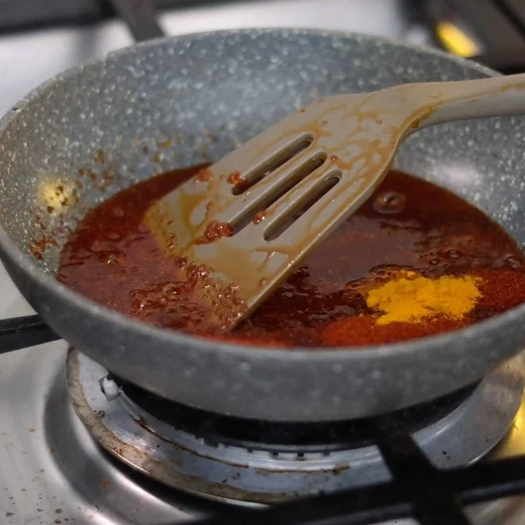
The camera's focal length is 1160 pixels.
(1) the stove burner seen at (277, 445) further than 5 inches from cam
Return a boolean.
Solution: True
(2) For this image, determine the depth of the spatula slot seen at (278, 192). Answer in inches. No need to be exact.
Solution: 14
(3) Are the camera and the yellow turmeric powder seen at (424, 298) less than 30 inches apart? Return a boolean.
Solution: True
(4) Guess how far the spatula head seen at (277, 198) is from the lens. Answer in inches. No need to be exact.
Solution: 14
(5) Which is nearer in depth, pixel (419, 92) or pixel (355, 16)?
Solution: pixel (419, 92)
(6) Which of pixel (208, 346) or pixel (194, 443) is the shorter distance from the camera?
Solution: pixel (208, 346)
